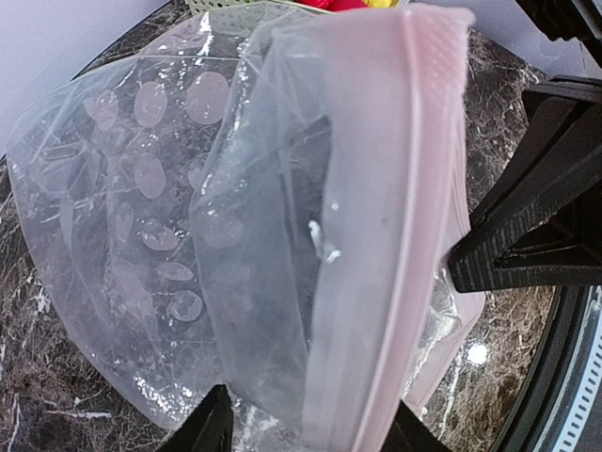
I'd like the distance from the camera to the spot at pixel (475, 286).
A: 51 millimetres
B: 98 millimetres
=> B
What's the range from the camera to the spot at pixel (267, 440)?
A: 230 millimetres
B: 109 millimetres
=> A
What distance is the spot at pixel (211, 411) from the camera at?
A: 113 millimetres
B: 71 millimetres
C: 45 millimetres
D: 29 millimetres
=> B
I need to know which is nearer the camera, the spot at pixel (454, 411) or the spot at pixel (539, 210).
A: the spot at pixel (454, 411)
B: the spot at pixel (539, 210)
=> B
What's the as-the-crow-flies distance from the spot at pixel (56, 279) to the spot at pixel (267, 440)?
A: 264 millimetres
B: 578 millimetres
=> A
Camera distance of the spot at pixel (56, 279)?
A: 275 millimetres
B: 480 millimetres
=> A
